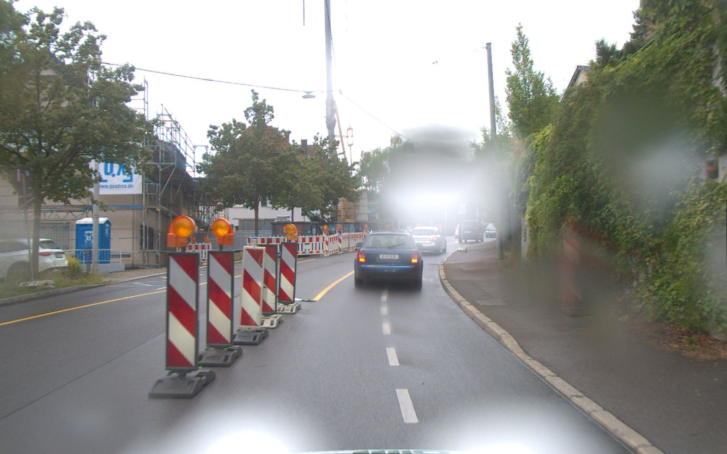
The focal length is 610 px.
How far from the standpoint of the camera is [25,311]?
38.7 feet

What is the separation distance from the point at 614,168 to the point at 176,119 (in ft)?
80.4

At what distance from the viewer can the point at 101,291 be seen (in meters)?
15.4

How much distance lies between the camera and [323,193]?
131ft

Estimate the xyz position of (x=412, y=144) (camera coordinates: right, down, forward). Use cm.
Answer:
(537, -941, 7668)

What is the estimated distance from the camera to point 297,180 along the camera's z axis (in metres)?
34.1

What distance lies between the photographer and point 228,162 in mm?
32361

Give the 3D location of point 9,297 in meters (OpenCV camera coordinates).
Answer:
(-7.56, 1.49, 12.83)

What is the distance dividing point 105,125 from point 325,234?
1749 cm

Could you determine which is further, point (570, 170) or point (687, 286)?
point (570, 170)

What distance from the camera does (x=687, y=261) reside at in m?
7.84

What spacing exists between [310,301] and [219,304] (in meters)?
5.93

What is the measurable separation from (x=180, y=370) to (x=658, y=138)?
6.70 m

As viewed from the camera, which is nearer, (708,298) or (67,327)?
(708,298)

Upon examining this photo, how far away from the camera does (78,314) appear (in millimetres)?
11079

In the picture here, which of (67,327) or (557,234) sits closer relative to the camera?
(67,327)

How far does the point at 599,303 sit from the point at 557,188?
78.7 inches

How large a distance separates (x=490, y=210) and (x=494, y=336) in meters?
15.2

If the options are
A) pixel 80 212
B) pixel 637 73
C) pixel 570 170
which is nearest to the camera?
pixel 637 73

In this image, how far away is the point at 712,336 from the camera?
749cm

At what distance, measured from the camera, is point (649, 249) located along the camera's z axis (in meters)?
8.70

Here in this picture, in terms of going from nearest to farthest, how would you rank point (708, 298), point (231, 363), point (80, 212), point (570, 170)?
point (231, 363) → point (708, 298) → point (570, 170) → point (80, 212)

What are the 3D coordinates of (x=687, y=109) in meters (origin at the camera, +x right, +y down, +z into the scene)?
(4.11, -1.41, 7.89)
